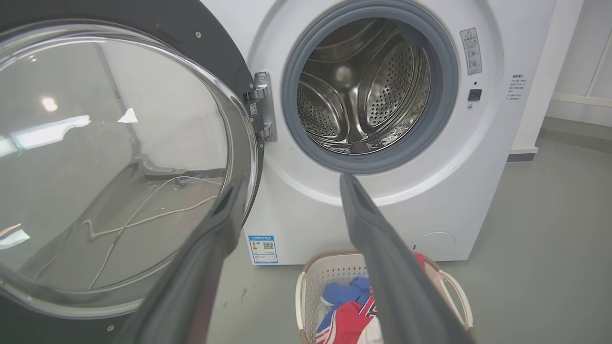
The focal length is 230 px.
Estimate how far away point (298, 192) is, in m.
0.548
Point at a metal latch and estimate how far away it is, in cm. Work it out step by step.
Location: (260, 105)
Edges: (255, 73), (264, 139)
Span in the image = √((264 - 255)² + (139 - 73)²) = 67 px
Real span ≈ 12.7 cm
Depth = focal length × real span / span in the image = 230 × 12.7 / 67 = 43.6 cm
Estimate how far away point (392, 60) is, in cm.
74.3
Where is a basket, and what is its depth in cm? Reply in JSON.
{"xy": [334, 266], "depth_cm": 55.8}
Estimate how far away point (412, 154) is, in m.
0.508
